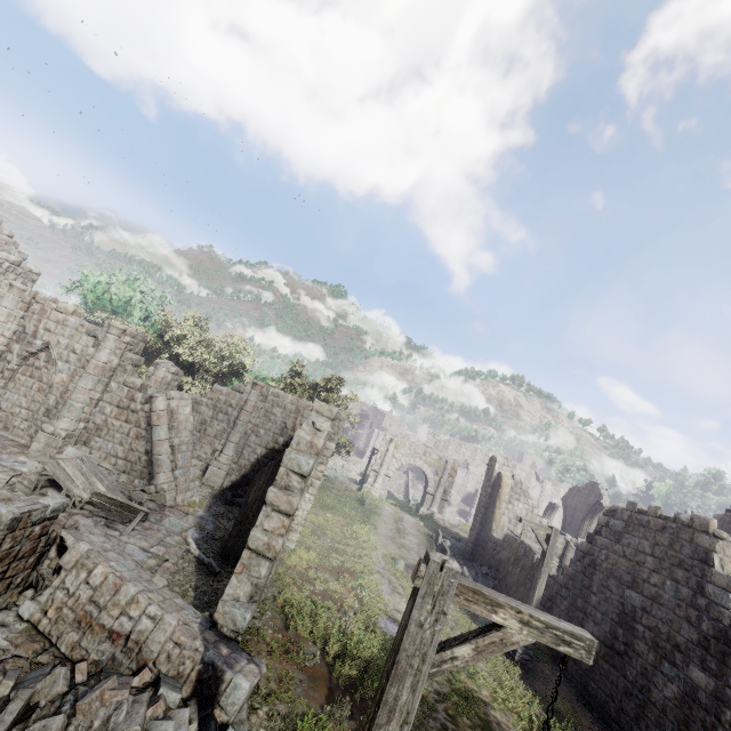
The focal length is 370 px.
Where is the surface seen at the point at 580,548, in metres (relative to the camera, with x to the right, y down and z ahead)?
(8.92, 7.60, 15.15)

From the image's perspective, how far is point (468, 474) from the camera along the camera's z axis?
64.8m

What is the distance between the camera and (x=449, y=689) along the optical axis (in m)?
9.71

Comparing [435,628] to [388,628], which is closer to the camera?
[435,628]

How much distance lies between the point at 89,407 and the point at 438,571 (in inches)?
685

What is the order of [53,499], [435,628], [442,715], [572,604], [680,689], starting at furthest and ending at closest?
[572,604] > [680,689] > [442,715] > [53,499] > [435,628]

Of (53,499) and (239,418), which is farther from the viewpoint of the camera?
(239,418)

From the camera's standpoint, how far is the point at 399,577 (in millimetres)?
15961

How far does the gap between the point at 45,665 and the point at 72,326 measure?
14.3m

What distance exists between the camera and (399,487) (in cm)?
4559

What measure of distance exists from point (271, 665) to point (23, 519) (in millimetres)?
5871

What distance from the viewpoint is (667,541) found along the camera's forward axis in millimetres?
11648

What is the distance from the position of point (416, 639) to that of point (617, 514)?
14.8m

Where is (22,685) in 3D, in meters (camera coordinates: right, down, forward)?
(-5.18, 4.84, 5.52)

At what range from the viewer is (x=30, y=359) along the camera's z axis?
52.8 ft

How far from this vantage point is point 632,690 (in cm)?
1098

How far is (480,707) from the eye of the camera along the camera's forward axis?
9383 millimetres

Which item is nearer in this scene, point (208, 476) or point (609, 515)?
point (609, 515)

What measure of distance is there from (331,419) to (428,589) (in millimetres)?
8355

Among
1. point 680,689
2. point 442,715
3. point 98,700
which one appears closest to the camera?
point 98,700

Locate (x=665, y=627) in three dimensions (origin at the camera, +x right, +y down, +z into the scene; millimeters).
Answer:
(8799, 7693, 10727)

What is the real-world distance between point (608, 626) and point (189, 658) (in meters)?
13.5

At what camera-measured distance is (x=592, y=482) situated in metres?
31.1
